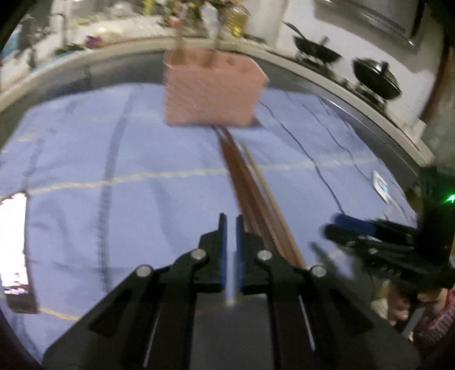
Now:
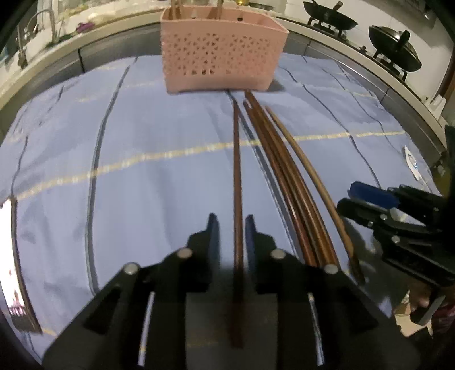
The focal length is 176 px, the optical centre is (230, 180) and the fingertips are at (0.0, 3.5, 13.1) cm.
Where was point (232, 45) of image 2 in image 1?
[221, 91]
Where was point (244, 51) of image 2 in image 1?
[230, 97]
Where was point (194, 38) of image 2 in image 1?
[192, 85]
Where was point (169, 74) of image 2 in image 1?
[169, 110]
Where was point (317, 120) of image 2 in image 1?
[287, 153]
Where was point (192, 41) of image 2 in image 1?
[190, 87]
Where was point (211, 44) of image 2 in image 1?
[204, 90]
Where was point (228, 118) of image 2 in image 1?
[212, 149]
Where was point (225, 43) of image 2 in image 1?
[216, 90]
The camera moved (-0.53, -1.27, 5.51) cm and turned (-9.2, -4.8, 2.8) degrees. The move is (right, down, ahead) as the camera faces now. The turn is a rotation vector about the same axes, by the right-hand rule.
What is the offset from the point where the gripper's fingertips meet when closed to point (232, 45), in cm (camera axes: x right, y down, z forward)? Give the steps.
Match in image 1: (221, 91)
Lens distortion: too large to triangulate
Depth ≈ 16.7 cm
Right of the camera ≈ 0.2 cm
Down from the camera ≈ -16.3 cm
Offset = (right, down, depth) - fingertips = (0.2, -16.3, 16.7) - (0.0, 3.5, 13.1) = (0.2, -19.8, 3.6) cm
Between the fingers? no
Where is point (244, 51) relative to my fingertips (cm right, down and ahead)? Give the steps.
Match in image 1: (230, 97)
Lens distortion: too large to triangulate
Depth ≈ 17.6 cm
Right of the camera ≈ 1.8 cm
Down from the camera ≈ -16.1 cm
Offset = (right, down, depth) - fingertips = (1.8, -16.1, 17.6) - (0.0, 3.5, 13.1) = (1.8, -19.6, 4.5) cm
Between the fingers? no
